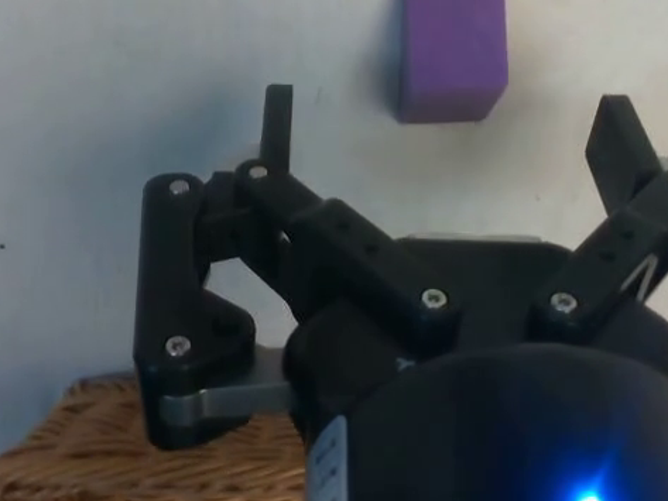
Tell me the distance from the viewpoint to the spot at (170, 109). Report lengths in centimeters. 28.3 cm
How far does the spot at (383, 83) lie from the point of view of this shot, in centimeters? 28.0 cm
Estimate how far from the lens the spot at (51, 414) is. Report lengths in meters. 0.343 m
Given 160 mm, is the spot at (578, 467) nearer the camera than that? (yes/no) yes
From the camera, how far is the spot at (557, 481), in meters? 0.102 m
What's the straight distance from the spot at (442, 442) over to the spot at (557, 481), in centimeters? 1.5 cm
